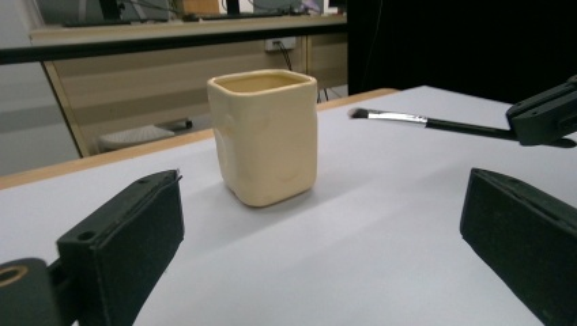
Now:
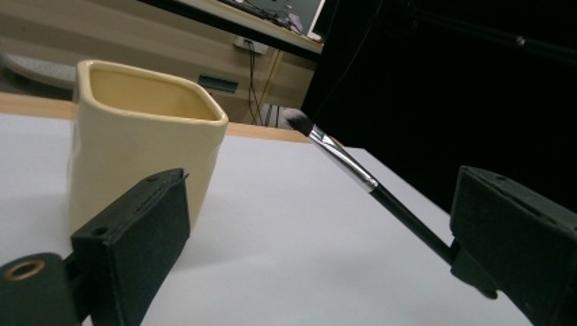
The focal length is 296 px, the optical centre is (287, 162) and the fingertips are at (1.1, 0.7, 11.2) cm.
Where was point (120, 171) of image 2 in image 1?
[264, 136]
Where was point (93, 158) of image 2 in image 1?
[246, 132]
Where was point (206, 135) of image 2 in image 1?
[307, 92]
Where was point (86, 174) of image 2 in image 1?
[244, 146]
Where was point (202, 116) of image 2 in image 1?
[297, 83]
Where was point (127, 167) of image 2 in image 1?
[267, 132]
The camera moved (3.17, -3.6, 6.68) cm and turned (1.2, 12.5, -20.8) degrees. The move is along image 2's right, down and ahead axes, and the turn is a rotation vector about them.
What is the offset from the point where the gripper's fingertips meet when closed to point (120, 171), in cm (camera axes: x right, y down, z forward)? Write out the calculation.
Same point in image 1: (264, 136)
Lens distortion: small
Without the rotation = (264, 136) rotated by (-1.2, -12.5, 20.8) degrees = (209, 123)
Shift in x = 209 − 120 = 89 px
Pixels from centre = 209 − 287 = -78 px
Depth = (focal length × move right − pixels from centre × move ahead) / shift = (296 × 3.17 − (-78) × 6.68) / 89 = (938.32 − (-521.04)) / 89 = 1459.36 / 89 = 16.4 cm
Right of the camera = (x − centre x) × depth / focal length = (120 − 287) × 16.4 / 296 = -9.3 cm
Down from the camera = (y − centre y) × depth / focal length = (171 − 162) × 16.4 / 296 = 0.5 cm
Offset = (right, down, depth) − fingertips = (-9.3, 0.5, 16.4) − (1.1, 0.7, 11.2) = (-10.4, -0.2, 5.2) cm
Is that point where the fingertips would close? no
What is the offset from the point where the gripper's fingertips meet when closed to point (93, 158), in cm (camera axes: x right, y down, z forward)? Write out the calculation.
Same point in image 1: (246, 132)
Lens distortion: small
Without the rotation = (246, 132) rotated by (-1.2, -12.5, 20.8) degrees = (192, 112)
Shift in x = 192 − 93 = 99 px
Pixels from centre = 192 − 287 = -95 px
Depth = (focal length × move right − pixels from centre × move ahead) / shift = (296 × 3.17 − (-95) × 6.68) / 99 = (938.32 − (-634.6)) / 99 = 1572.92 / 99 = 15.9 cm
Right of the camera ≈ -10.6 cm
Down from the camera ≈ -0.2 cm
Offset = (right, down, depth) − fingertips = (-10.6, -0.2, 15.9) − (1.1, 0.7, 11.2) = (-11.7, -0.9, 4.7) cm
Is that point where the fingertips would close? no
